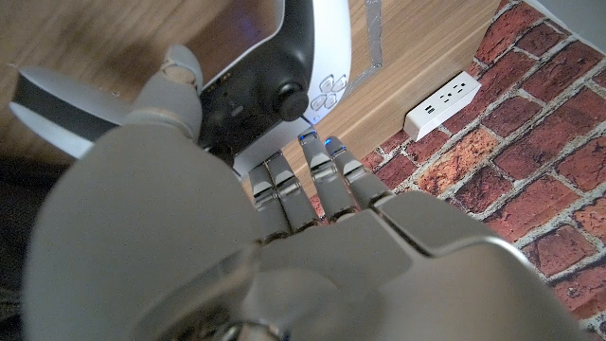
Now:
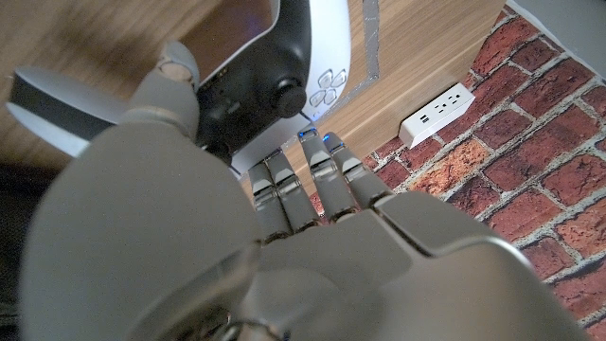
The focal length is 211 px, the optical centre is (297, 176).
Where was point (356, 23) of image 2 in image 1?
[357, 7]
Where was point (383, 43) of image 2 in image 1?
[384, 28]
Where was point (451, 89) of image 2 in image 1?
[455, 78]
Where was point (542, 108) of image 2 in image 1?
[551, 92]
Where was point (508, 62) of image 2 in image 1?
[514, 48]
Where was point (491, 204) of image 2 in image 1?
[504, 193]
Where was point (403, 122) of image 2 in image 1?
[408, 114]
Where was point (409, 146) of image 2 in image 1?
[415, 139]
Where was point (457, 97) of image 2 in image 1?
[463, 85]
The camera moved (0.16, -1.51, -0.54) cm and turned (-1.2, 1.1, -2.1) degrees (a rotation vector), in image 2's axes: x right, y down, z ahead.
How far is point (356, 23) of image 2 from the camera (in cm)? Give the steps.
In image 1: (357, 7)
Lens distortion: small, but non-square pixels can throw off triangulation
Depth ≈ 22.5 cm
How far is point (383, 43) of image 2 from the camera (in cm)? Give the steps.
In image 1: (384, 28)
Lens distortion: small, but non-square pixels can throw off triangulation
Depth ≈ 26.5 cm
